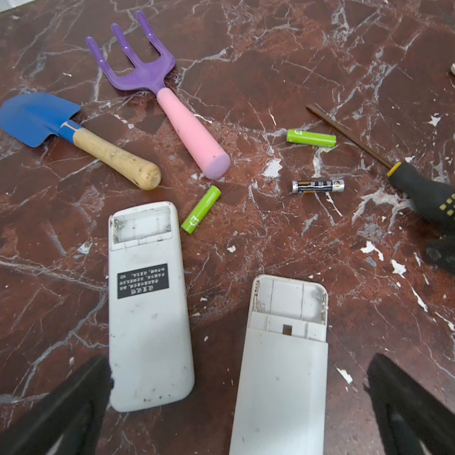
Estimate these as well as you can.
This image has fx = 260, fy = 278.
How far forward until the jaws are level with the yellow-black screwdriver at pixel column 447, row 207? No need to be exact. 4 inches
Approach-axis distance from fingertips to the lime-green battery at pixel column 211, row 196, please. No need to be exact. 6 inches
Lining up with the yellow-black screwdriver at pixel column 447, row 207 — what's the left/right and up/down move for the gripper? No need to be exact. 6 inches right, 1 inch up
Should the TCP slide left or right to align with the lime-green battery at pixel column 211, row 196? left
